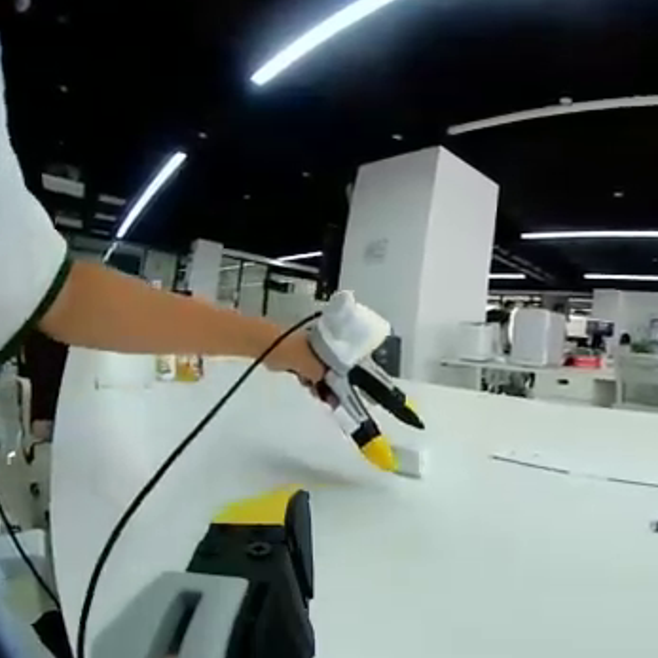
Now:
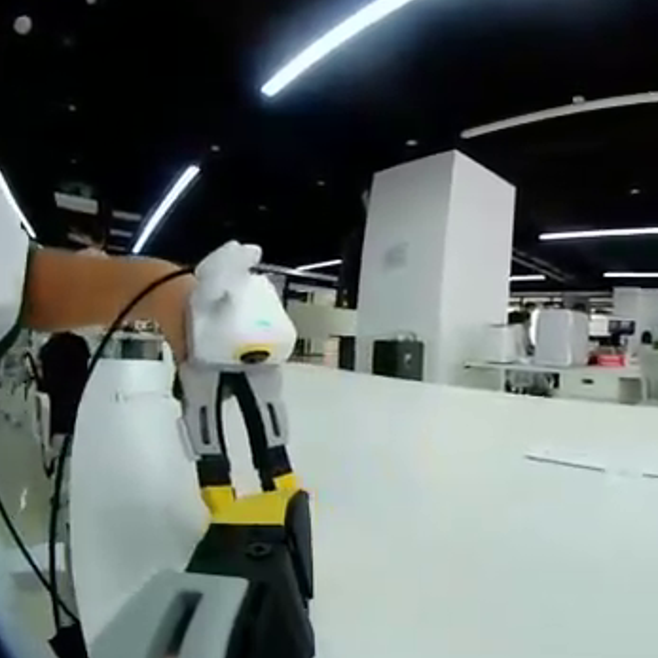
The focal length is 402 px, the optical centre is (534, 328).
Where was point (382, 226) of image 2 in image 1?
[364, 220]
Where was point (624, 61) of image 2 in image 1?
[613, 64]
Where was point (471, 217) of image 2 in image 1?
[453, 213]
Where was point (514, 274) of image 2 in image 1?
[494, 271]
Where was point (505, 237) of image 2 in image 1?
[486, 235]
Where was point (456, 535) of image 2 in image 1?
[416, 532]
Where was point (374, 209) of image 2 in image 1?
[357, 202]
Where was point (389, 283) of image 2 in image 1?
[369, 277]
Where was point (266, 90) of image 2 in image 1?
[255, 79]
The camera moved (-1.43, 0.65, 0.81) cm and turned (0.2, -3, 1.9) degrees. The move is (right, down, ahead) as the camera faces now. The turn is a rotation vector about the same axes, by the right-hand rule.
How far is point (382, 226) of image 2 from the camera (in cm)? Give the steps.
Same point in image 1: (364, 220)
Lens distortion: too large to triangulate
Depth by eye ~ 354.2 cm
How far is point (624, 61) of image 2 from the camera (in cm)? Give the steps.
Same point in image 1: (613, 64)
Lens distortion: too large to triangulate
Depth by eye ~ 220.8 cm
